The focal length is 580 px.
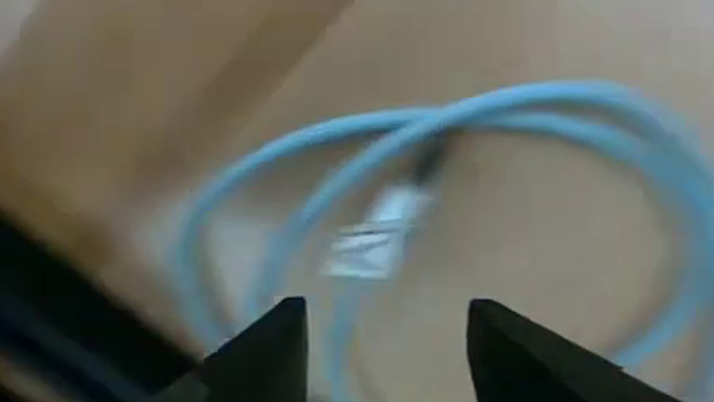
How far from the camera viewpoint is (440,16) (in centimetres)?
10.8

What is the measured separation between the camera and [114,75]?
11.7 cm

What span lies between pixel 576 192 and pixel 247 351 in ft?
0.26

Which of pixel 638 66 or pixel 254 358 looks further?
pixel 638 66

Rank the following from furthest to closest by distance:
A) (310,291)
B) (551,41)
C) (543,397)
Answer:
(310,291), (551,41), (543,397)

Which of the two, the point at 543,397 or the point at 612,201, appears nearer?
the point at 543,397

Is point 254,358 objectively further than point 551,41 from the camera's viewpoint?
No

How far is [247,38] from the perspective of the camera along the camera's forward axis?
112mm

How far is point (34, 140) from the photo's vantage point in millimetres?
125

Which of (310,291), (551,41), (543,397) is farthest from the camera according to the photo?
(310,291)

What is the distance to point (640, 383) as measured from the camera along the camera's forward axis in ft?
0.24

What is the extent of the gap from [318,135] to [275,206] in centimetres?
2.0

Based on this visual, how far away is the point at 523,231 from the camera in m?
0.13

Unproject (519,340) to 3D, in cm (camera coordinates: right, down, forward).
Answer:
(2.4, 2.1, 8.4)

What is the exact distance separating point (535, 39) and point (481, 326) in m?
0.05

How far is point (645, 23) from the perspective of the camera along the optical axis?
4.20 inches

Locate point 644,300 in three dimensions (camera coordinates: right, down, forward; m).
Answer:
(0.066, 0.023, 0.132)

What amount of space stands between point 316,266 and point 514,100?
0.185ft

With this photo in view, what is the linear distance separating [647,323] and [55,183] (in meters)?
0.14

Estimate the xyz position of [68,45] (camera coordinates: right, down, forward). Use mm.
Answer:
(-59, -32, 115)

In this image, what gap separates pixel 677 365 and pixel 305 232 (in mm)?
96

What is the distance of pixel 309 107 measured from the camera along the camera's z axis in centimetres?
11.7

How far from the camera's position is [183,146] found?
0.12m
